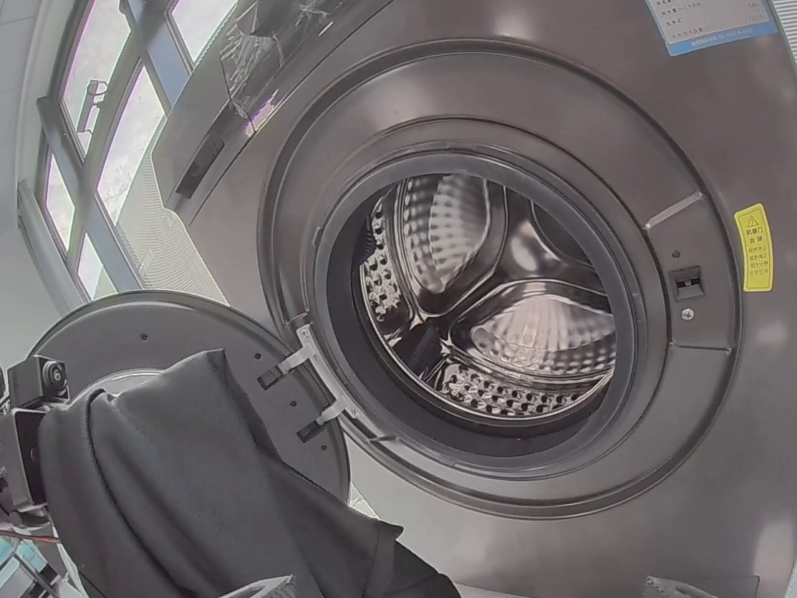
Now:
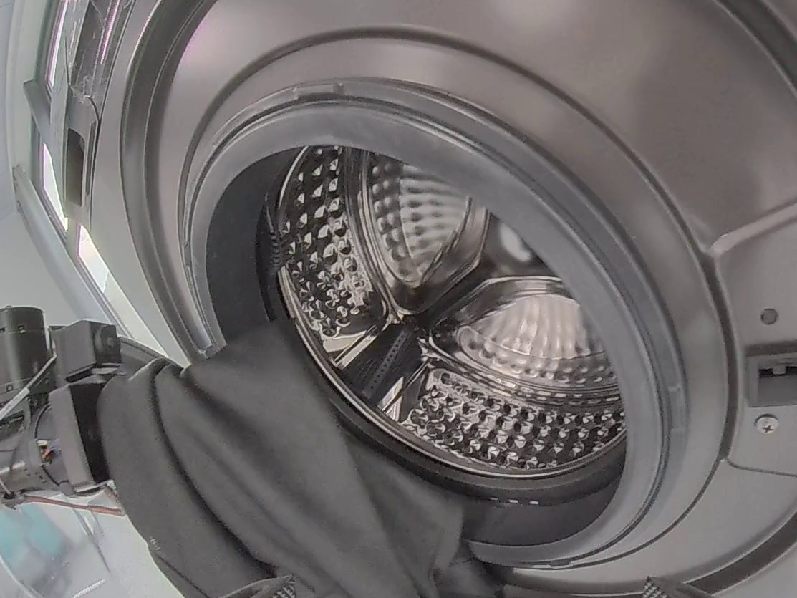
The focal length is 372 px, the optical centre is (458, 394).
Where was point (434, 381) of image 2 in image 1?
[451, 373]
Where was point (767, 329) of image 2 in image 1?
[676, 261]
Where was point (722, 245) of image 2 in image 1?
[649, 224]
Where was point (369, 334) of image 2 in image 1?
[396, 334]
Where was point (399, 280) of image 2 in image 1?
[425, 288]
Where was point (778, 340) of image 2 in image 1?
[683, 267]
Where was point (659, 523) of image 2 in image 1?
[641, 399]
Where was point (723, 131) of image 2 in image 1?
[646, 176]
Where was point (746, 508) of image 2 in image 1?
[691, 376]
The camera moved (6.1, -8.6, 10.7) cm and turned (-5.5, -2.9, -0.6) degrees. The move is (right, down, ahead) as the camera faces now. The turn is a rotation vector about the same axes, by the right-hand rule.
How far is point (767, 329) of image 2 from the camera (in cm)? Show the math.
Match in image 1: (676, 261)
Lens distortion: too large to triangulate
Estimated depth ≈ 9.1 cm
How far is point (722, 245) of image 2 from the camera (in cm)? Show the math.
Match in image 1: (649, 224)
Lens distortion: too large to triangulate
Estimated depth ≈ 8.6 cm
